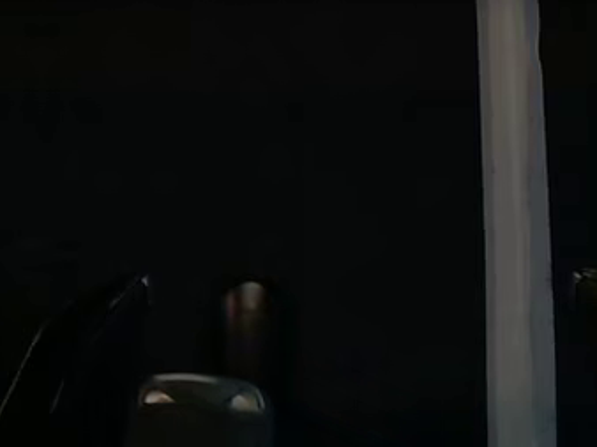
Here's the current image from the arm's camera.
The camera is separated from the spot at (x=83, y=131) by 64.9 cm.
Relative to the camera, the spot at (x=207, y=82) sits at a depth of 64.6 cm.
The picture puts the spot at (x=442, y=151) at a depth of 64.5 cm.
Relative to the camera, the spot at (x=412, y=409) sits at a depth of 64.9 cm.
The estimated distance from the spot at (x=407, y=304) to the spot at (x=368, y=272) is 4.6 cm.
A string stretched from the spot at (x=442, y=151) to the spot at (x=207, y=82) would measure 22.8 cm.
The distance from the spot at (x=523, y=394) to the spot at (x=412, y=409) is 10.3 cm.
